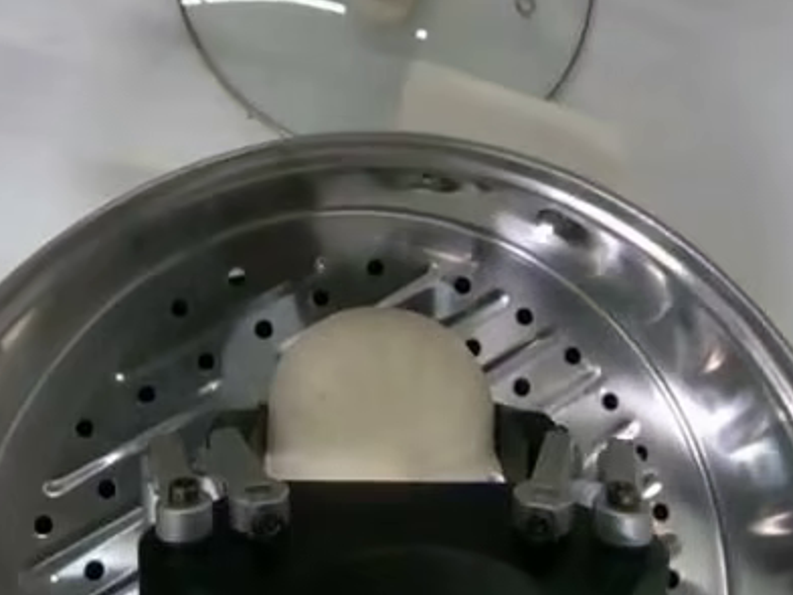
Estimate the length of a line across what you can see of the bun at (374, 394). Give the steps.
Real size ≈ 7.7 cm
Edge pixels: (270, 394), (490, 394)
Size in the image = 490 - 270 = 220 px
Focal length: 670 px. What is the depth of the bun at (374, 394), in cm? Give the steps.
Depth = focal length · real size / size in the image = 670 · 7.7 / 220 = 23.4 cm
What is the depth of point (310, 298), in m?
0.266
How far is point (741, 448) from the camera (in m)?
0.219
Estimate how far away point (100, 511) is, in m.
0.235
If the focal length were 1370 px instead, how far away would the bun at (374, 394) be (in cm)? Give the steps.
Depth = focal length · real size / size in the image = 1370 · 7.7 / 220 = 48.0 cm
